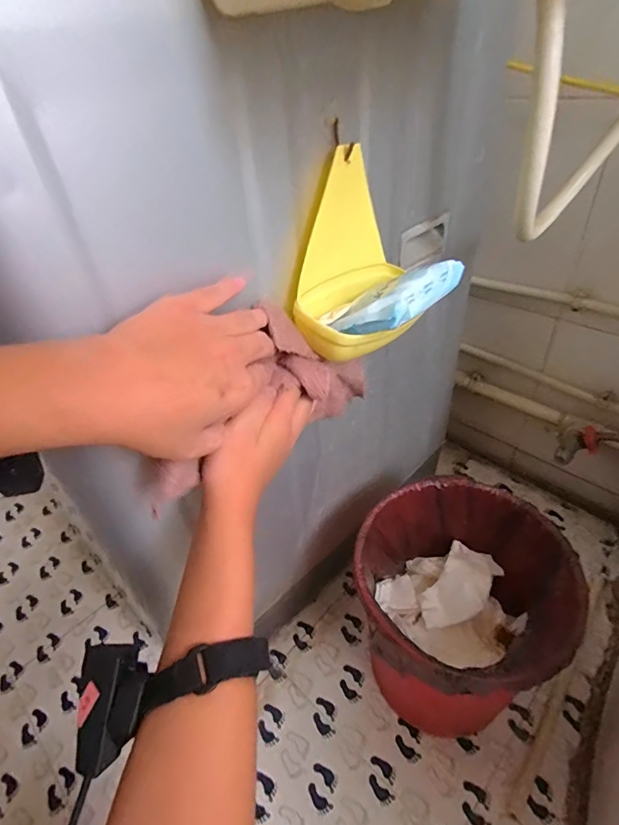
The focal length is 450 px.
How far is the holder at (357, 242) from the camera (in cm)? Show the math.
Edge pixels: (335, 148), (400, 337)
Actual size ≈ 16.7 cm
Size in pixels = √((400 − 335)² + (337 − 148)²) = 200 px
Distance = focal length × actual size ÷ size in pixels = 450 × 16.7 ÷ 200 = 37.6 cm
